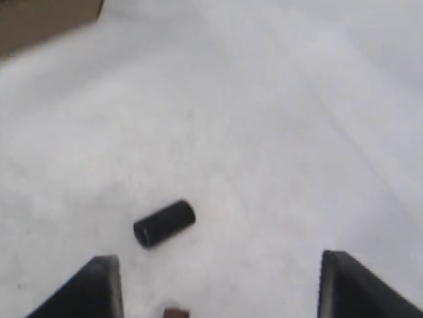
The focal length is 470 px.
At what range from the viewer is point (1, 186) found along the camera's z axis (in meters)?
0.27

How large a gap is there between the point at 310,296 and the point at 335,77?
0.711 feet

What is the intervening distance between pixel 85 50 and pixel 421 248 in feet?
1.01

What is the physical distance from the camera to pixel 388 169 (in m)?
0.42

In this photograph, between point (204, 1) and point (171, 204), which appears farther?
point (204, 1)

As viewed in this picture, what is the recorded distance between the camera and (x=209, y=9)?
1.357ft

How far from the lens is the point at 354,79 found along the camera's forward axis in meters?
0.46

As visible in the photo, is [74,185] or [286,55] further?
[286,55]

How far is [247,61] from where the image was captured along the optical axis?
0.40m

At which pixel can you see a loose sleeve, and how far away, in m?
(164, 223), 0.296 m

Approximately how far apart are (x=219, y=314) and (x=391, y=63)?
340 mm

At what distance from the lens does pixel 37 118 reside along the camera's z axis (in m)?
0.30

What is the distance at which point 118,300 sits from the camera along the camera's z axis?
0.395ft

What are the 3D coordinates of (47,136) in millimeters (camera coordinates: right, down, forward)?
(-102, -14, 293)

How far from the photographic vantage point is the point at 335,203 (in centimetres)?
37.0

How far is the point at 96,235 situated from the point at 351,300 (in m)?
0.20

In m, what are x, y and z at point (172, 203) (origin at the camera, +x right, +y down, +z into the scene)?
(-0.026, 0.029, 0.307)
